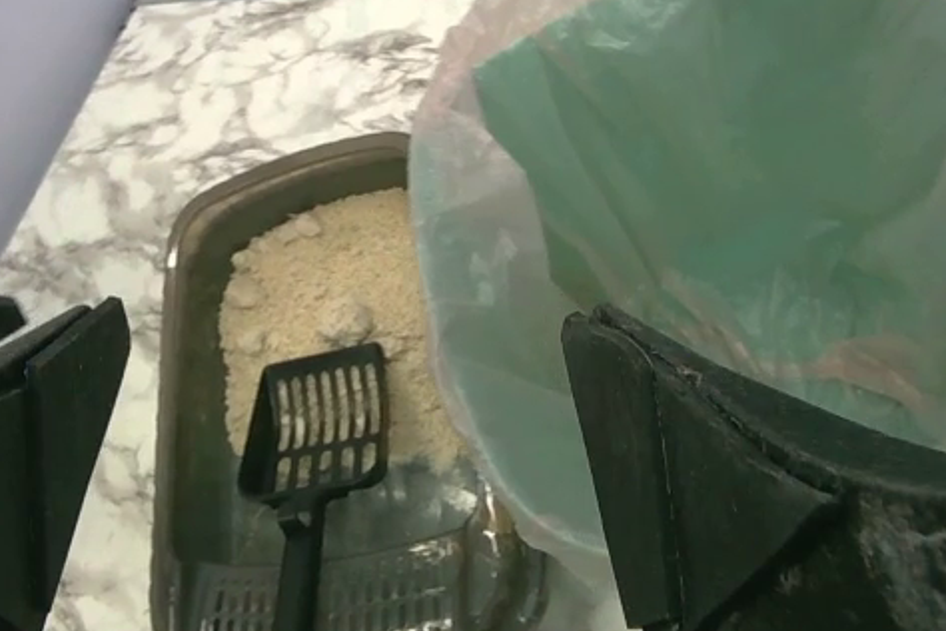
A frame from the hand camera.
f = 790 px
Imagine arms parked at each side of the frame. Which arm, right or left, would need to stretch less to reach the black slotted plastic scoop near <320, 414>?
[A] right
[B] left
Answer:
B
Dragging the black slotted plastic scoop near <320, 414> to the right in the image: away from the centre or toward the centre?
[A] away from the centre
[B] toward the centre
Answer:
B
